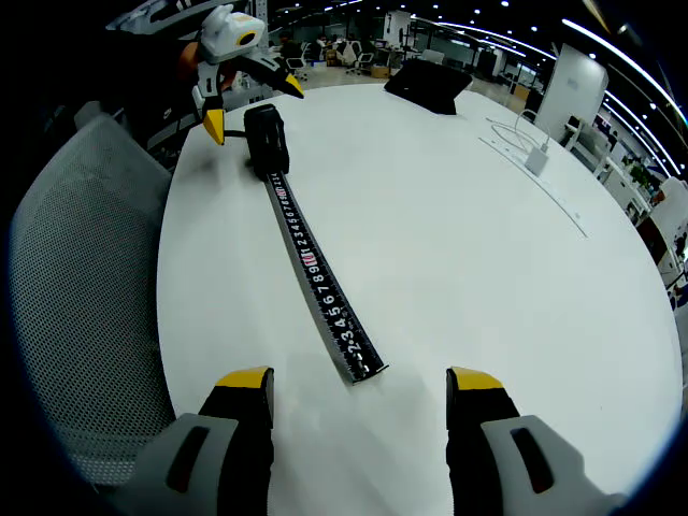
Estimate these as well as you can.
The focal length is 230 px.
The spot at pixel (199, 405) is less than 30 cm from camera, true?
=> Yes
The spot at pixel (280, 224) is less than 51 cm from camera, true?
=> Yes
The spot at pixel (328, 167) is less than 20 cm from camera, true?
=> No
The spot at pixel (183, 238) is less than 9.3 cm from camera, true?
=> No
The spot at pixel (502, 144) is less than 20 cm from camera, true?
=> No
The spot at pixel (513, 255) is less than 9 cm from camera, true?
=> No
